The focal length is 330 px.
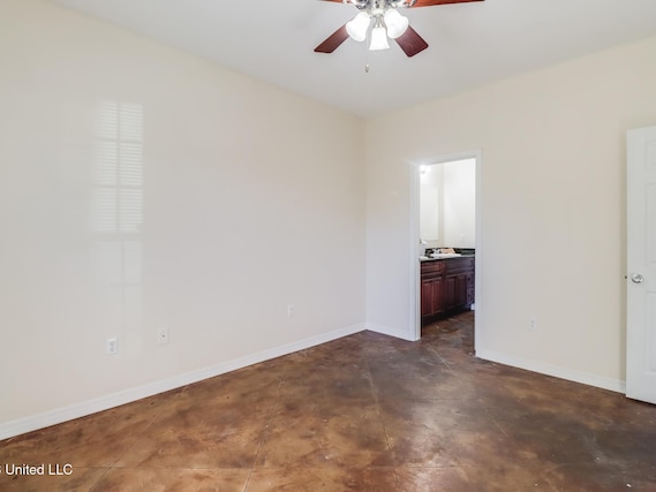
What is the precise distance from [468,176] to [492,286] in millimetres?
3184

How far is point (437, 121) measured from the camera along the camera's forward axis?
3.66 meters

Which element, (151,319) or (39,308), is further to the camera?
(151,319)

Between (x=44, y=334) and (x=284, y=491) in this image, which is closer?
(x=284, y=491)

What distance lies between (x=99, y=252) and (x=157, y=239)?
0.39m

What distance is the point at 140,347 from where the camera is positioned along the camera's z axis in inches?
103

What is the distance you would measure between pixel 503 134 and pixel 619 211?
3.93 ft

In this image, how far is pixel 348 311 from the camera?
423 centimetres

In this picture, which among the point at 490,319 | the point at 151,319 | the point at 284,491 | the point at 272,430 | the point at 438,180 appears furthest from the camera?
the point at 438,180

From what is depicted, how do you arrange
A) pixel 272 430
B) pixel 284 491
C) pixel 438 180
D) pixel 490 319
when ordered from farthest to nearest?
pixel 438 180 → pixel 490 319 → pixel 272 430 → pixel 284 491

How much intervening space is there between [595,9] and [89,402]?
4393mm

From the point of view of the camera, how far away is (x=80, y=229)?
2.35 m

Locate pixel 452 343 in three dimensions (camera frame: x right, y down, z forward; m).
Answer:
(1.45, 1.14, 3.78)

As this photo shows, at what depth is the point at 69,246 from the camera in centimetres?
231

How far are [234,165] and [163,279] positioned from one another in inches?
47.1

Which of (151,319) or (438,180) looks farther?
(438,180)

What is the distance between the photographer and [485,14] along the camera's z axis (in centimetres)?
219

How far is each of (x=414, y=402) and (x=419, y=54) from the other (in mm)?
2799

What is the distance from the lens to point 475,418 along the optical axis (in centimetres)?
222

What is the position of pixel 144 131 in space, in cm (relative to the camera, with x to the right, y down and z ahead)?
(-142, -89, 262)

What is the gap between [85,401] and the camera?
2390 mm

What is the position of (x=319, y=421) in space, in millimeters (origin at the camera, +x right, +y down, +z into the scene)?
(-51, 1190, 2240)

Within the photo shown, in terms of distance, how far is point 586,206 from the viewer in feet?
8.89
